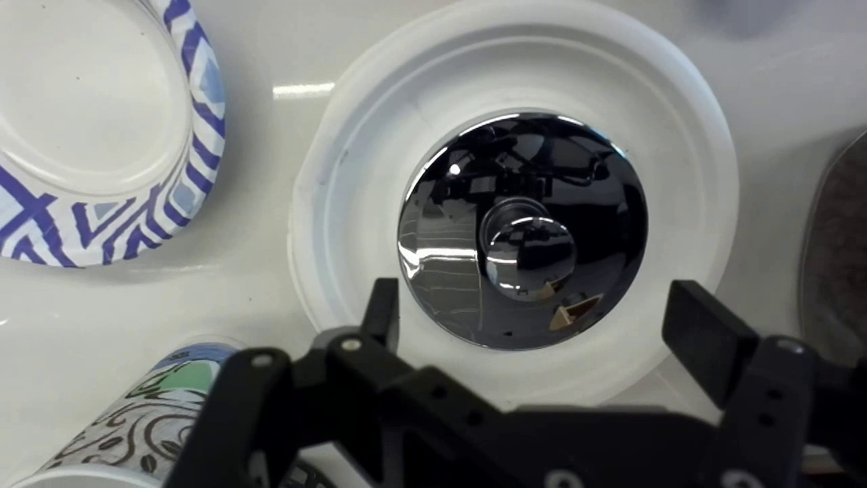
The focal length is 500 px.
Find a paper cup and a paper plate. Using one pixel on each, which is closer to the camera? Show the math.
Paper cup: pixel (122, 453), depth ~ 18.5 cm
Paper plate: pixel (504, 56), depth ~ 22.7 cm
Comparison: 18.5 < 22.7
Answer: paper cup
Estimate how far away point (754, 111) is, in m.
0.25
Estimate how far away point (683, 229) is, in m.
0.26
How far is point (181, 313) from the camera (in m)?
0.28
